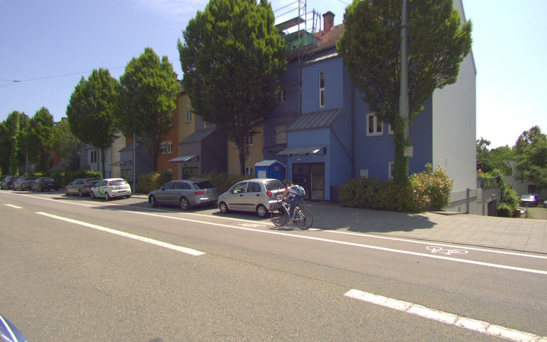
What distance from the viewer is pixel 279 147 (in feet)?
69.7

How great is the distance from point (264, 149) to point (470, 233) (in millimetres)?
14689

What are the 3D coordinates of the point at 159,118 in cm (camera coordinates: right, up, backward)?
(-957, 429, -2677)

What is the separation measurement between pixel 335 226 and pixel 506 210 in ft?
102

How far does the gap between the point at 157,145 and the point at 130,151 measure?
542 centimetres

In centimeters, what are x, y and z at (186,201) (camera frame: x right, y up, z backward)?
(-433, -146, -1586)

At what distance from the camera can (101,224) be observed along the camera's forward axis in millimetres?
9663

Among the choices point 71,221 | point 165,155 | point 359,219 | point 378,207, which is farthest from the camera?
point 165,155

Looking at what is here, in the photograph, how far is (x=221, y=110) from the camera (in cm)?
1896

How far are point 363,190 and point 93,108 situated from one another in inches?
1192

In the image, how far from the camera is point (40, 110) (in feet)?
153

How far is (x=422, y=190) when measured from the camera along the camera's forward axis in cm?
1311

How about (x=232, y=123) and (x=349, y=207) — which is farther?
(x=232, y=123)

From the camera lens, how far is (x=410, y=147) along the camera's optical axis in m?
13.4

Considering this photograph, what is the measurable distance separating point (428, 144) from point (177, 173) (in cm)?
2249

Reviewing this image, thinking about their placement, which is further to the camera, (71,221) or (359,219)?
(359,219)

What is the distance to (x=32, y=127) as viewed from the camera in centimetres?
4518

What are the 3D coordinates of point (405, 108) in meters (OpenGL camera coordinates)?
(5.41, 2.49, -13.39)

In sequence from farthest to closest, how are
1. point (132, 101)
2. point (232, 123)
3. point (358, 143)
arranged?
point (132, 101), point (232, 123), point (358, 143)

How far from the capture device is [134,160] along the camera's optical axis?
1254 inches

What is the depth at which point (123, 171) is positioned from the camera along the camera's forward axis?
33.4m

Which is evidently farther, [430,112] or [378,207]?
[430,112]

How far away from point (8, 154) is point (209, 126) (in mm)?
45838
